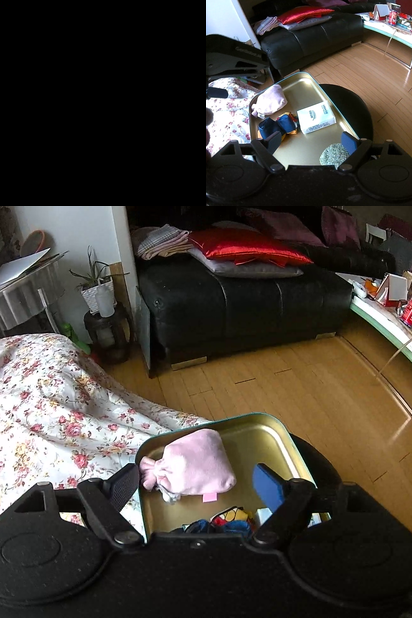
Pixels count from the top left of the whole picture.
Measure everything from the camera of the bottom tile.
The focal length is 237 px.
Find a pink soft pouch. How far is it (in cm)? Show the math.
Pixel: (195, 469)
Opposite edges: (143, 486), (226, 455)
Size in pixels = sqrt((226 - 143)^2 + (486 - 455)^2) = 89 px
Actual size: about 10.1 cm
Distance from the camera = focal length * actual size / size in pixels = 237 * 10.1 / 89 = 26.9 cm
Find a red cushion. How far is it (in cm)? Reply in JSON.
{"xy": [246, 247], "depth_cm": 63.9}
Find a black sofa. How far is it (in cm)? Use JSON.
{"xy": [243, 301], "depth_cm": 75.9}
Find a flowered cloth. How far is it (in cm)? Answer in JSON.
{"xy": [21, 409], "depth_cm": 35.1}
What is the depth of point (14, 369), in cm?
43.8
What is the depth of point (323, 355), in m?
0.98
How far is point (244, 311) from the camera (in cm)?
78.6
